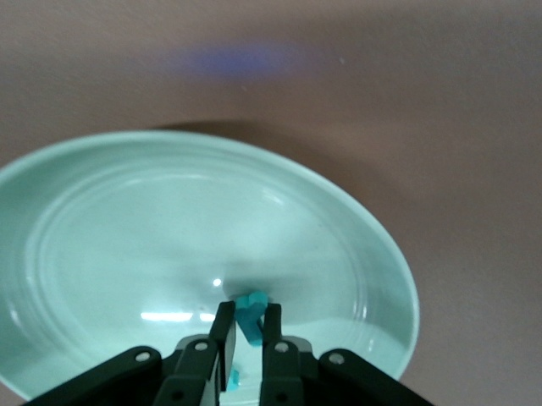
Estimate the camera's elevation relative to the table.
117 mm
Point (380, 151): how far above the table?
0 mm
